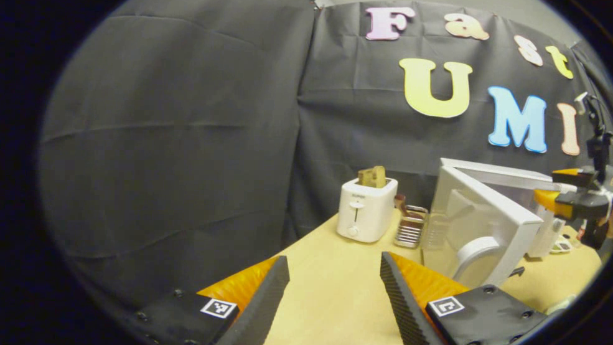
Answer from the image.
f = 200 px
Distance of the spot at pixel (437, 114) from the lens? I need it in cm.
70.4 cm.
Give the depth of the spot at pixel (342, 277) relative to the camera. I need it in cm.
37.5 cm.
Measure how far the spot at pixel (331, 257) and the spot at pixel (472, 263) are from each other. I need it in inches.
14.8 in.
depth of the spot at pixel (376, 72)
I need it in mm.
799 mm.
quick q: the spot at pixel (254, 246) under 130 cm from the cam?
Yep.
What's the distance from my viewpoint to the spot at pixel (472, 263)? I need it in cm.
12.1 cm.
